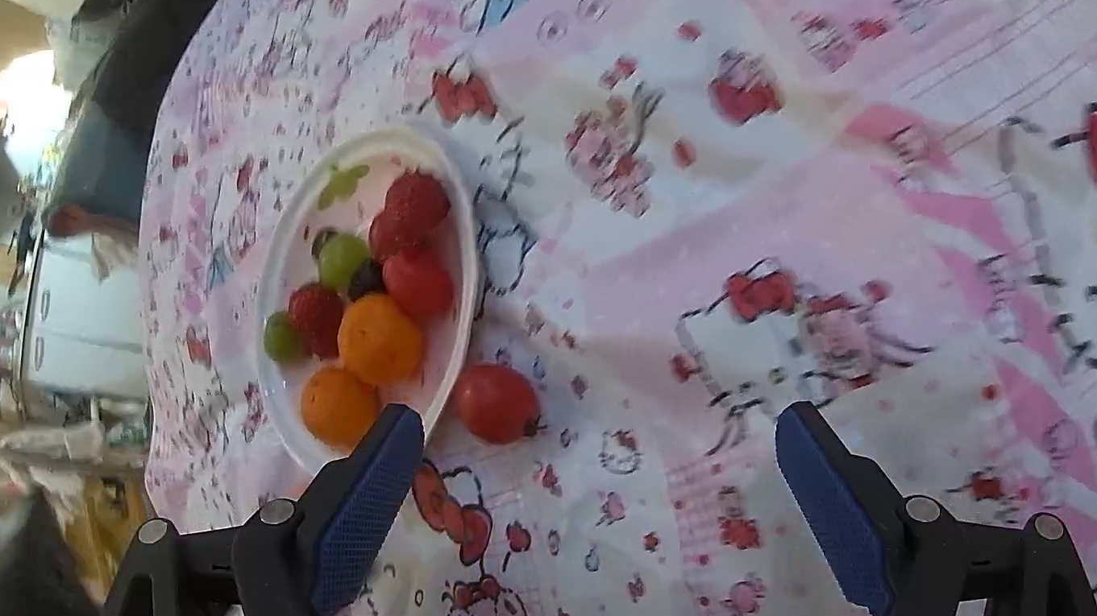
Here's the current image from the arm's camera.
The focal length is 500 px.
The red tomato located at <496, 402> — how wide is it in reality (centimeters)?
3.5 centimeters
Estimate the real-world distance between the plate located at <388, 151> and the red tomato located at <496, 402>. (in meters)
0.160 meters
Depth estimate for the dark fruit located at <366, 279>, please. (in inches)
9.4 inches
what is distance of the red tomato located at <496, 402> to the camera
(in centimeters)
18.6 centimeters
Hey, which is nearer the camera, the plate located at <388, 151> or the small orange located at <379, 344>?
the small orange
